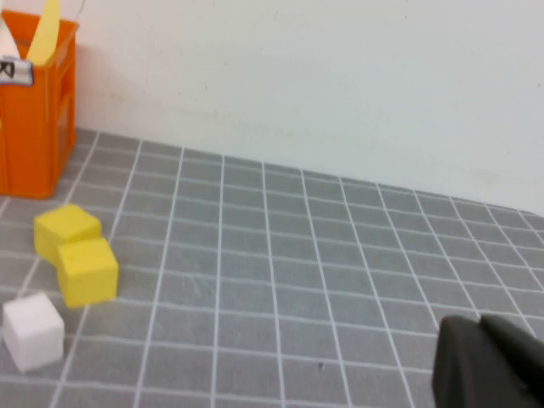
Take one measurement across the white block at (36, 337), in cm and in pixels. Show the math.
Physical span ≈ 4.4 cm
Edges: (23, 298), (45, 364)
Span in the image = √((45 - 23)² + (364 - 298)²) = 70 px
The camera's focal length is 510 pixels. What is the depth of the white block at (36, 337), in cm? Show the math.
Distance = focal length · physical span / span in the image = 510 · 4.4 / 70 = 32.1 cm
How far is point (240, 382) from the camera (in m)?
0.36
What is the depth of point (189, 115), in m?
0.60
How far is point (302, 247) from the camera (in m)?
0.50
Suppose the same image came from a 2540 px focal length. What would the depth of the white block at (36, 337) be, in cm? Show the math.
Distance = focal length · physical span / span in the image = 2540 · 4.4 / 70 = 159.7 cm
